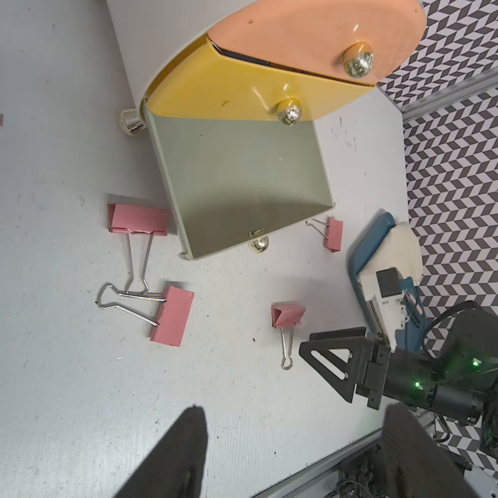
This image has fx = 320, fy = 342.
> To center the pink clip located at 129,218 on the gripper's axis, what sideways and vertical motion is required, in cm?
left by 14.0 / down by 4.0
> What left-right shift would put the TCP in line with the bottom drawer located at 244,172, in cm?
left by 3.8
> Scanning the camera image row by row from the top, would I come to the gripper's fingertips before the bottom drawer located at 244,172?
No
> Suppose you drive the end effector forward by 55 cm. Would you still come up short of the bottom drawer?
No
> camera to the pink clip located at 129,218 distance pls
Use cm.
30.3
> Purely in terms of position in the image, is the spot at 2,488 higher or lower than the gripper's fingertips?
Lower
